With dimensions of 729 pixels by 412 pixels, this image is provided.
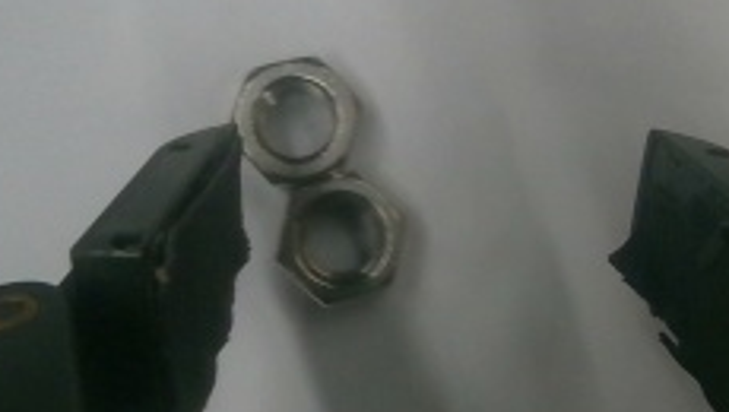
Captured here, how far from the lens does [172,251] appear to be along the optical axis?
7.3cm

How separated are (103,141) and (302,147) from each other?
3.8cm

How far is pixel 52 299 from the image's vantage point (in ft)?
0.22

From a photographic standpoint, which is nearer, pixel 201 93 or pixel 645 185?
pixel 645 185

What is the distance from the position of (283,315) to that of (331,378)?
1.4cm

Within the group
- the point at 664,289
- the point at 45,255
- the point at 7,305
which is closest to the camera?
the point at 7,305

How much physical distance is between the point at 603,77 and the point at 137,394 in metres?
0.10

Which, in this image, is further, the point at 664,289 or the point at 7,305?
the point at 664,289

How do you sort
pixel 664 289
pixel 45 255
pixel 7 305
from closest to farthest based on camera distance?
pixel 7 305, pixel 664 289, pixel 45 255

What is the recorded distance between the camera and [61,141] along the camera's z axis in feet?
0.42

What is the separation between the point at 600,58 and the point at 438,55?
3.1 centimetres

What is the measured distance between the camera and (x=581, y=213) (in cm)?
13.0

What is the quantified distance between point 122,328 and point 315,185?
0.06m

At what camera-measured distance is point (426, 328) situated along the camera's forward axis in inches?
5.09

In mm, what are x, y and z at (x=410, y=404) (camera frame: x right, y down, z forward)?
(8, 36, 129)

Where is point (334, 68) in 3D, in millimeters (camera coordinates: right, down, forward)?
(-6, -26, 130)

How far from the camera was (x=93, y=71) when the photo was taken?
0.13m

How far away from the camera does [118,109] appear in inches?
5.09

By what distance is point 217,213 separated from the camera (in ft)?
0.28

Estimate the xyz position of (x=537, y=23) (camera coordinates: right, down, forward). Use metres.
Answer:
(0.033, -0.035, 0.130)

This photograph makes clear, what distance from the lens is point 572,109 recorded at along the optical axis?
0.426 ft

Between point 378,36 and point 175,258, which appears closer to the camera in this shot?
point 175,258

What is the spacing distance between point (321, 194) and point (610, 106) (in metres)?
0.06
